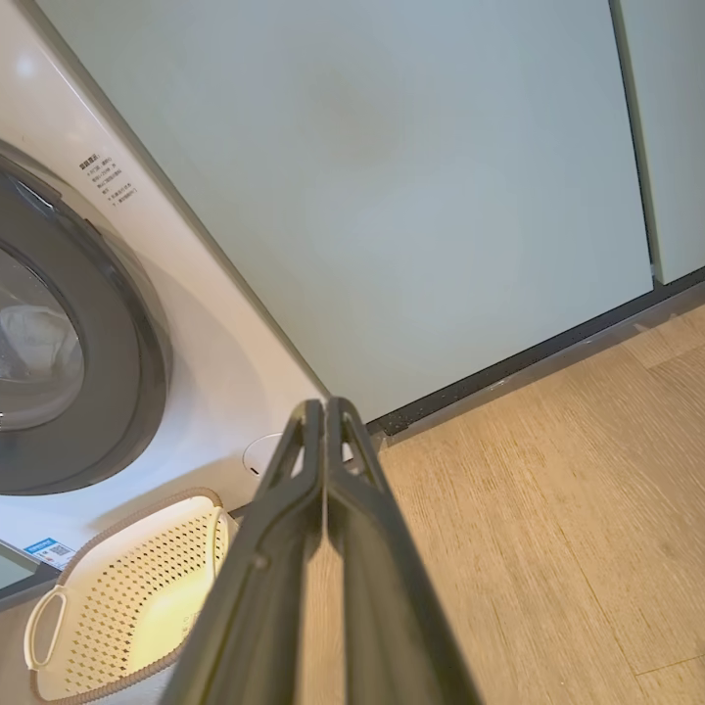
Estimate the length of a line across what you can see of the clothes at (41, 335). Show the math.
Real size: about 8.1 cm
Opposite edges: (20, 304), (61, 364)
Size in the image = sqrt((61 - 20)^2 + (364 - 304)^2) = 73 px
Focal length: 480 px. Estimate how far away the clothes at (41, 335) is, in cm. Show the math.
Depth = focal length * real size / size in the image = 480 * 8.1 / 73 = 53.3 cm
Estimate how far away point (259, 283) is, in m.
0.529
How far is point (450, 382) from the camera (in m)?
0.648
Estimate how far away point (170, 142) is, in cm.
43.3
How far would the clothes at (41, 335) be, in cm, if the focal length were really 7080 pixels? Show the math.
Depth = focal length * real size / size in the image = 7080 * 8.1 / 73 = 785.6 cm
